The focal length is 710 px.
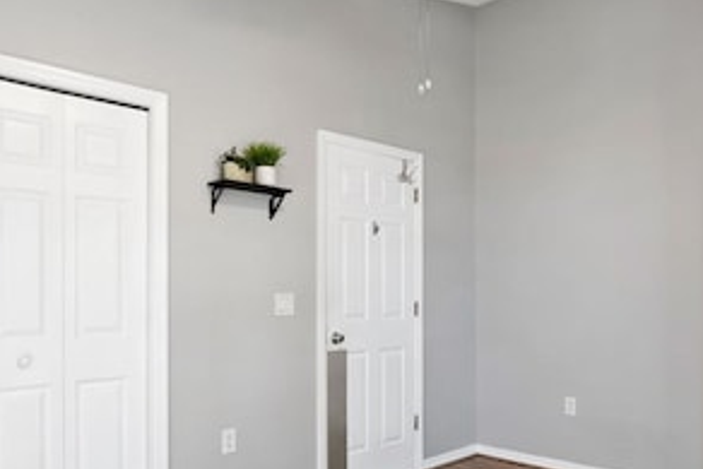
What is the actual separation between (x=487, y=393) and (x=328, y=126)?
2.17 m

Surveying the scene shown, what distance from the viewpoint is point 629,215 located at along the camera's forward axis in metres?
4.17

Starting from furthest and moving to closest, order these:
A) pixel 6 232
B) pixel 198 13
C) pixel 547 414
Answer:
pixel 547 414 > pixel 198 13 > pixel 6 232

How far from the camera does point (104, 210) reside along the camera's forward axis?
128 inches

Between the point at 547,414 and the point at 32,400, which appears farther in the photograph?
the point at 547,414

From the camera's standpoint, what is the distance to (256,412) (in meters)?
3.67

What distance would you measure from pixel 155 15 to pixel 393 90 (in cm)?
161

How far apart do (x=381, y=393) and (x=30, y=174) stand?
2342 mm

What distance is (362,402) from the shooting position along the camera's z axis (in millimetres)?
4209

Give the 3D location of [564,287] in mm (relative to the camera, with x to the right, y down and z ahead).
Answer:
(1369, 349, 4452)

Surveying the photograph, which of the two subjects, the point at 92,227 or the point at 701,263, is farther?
the point at 701,263

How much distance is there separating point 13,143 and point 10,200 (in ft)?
0.79

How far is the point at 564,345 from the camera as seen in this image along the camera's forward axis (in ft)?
14.5

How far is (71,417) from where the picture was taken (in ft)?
10.1

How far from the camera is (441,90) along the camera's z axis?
4.89 meters

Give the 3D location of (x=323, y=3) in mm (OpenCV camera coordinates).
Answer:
(-147, -1300, 4170)

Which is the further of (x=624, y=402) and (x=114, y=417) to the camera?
(x=624, y=402)

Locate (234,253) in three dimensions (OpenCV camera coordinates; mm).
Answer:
(-590, 110, 3652)

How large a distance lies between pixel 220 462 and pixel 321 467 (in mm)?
659

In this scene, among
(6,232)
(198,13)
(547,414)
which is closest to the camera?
(6,232)

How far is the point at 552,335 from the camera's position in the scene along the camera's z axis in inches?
177

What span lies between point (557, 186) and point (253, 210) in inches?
79.4

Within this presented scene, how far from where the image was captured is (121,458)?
323 cm
